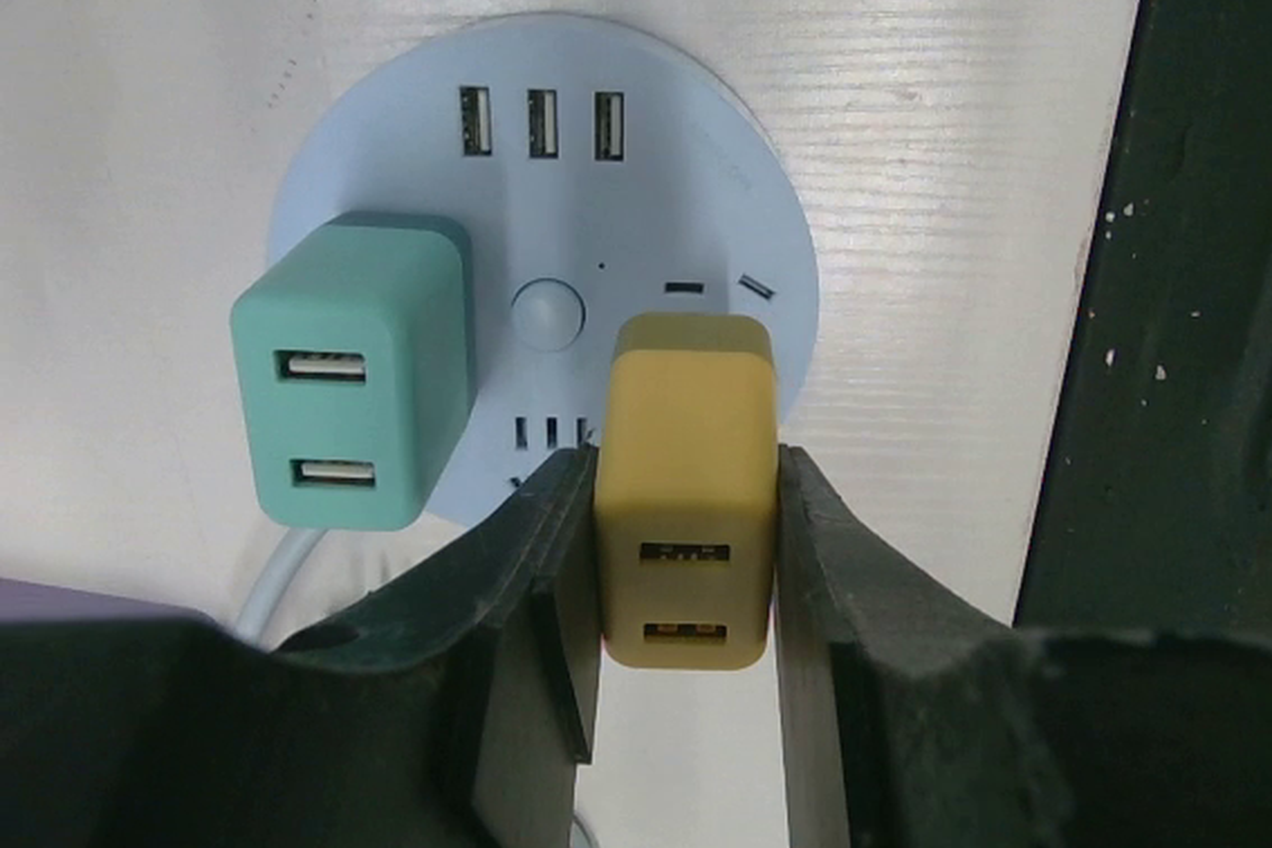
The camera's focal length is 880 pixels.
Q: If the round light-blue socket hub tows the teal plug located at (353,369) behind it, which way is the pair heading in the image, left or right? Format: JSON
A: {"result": "right"}
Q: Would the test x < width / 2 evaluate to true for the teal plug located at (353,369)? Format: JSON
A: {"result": "yes"}
